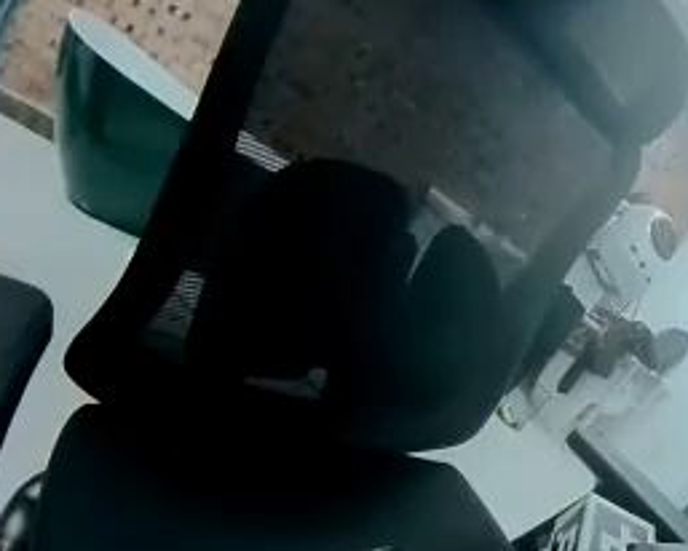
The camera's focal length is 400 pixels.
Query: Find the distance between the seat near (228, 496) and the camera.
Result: 14.5 inches
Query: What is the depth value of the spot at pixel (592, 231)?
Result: 18.6 inches
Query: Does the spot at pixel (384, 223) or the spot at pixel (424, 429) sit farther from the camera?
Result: The spot at pixel (424, 429)
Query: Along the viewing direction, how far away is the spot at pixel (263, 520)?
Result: 14.0 inches
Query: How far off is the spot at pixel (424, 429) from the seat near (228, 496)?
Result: 10.3 inches
